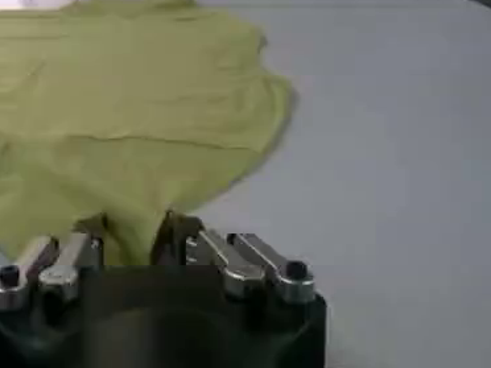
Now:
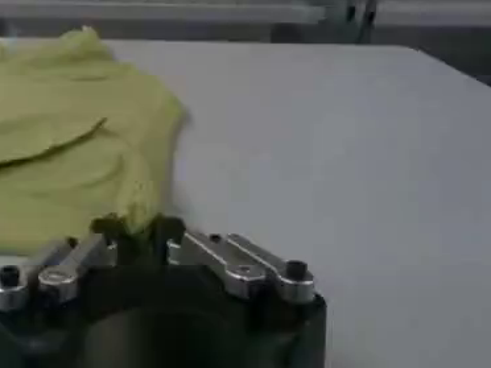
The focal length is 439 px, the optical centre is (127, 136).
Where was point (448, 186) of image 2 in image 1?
[457, 82]
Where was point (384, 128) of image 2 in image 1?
[417, 50]
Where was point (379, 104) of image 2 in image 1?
[417, 36]
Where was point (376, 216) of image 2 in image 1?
[398, 96]
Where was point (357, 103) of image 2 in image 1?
[398, 35]
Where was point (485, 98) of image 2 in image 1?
out of view
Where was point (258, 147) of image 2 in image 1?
[315, 61]
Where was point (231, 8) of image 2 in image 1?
out of view
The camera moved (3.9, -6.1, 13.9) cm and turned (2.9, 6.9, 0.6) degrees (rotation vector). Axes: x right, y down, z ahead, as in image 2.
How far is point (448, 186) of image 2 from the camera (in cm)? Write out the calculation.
Same point in image 1: (457, 82)
Lens distortion: small
Corrected for the turn = (457, 82) rotated by (-2.9, -6.9, -0.6) degrees = (379, 105)
Shift in y = 105 - 186 = -81 px
Pixels from centre = 105 - 136 = -31 px
Depth = (focal length * move down - pixels from centre * move ahead) / shift = (439 * (-6.1) - (-31) * 13.9) / (-81) = (-2677.9 - (-430.9)) / (-81) = -2247 / (-81) = 27.7 cm
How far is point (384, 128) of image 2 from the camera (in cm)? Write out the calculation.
Same point in image 1: (417, 50)
Lens distortion: small
Corrected for the turn = (417, 50) rotated by (-2.9, -6.9, -0.6) degrees = (344, 75)
Shift in y = 75 - 128 = -53 px
Pixels from centre = 75 - 136 = -61 px
Depth = (focal length * move down - pixels from centre * move ahead) / shift = (439 * (-6.1) - (-61) * 13.9) / (-53) = (-2677.9 - (-847.9)) / (-53) = -1830 / (-53) = 34.5 cm
